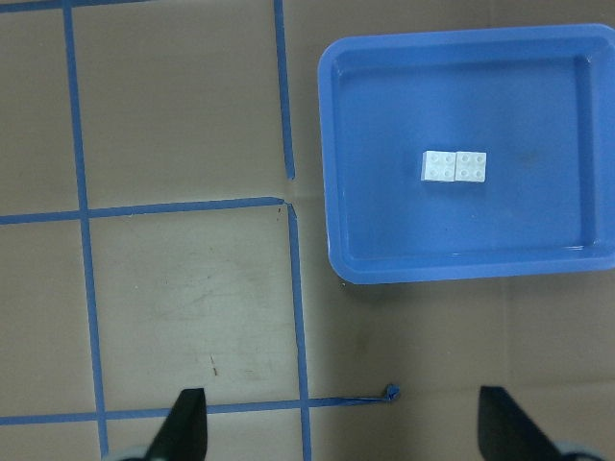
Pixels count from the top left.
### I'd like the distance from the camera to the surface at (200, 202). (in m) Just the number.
0.515

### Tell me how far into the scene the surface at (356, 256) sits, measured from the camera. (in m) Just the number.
0.513

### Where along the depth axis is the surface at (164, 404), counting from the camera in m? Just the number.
0.525

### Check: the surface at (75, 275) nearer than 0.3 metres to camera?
no

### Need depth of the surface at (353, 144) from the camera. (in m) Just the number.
0.508

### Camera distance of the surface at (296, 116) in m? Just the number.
0.510

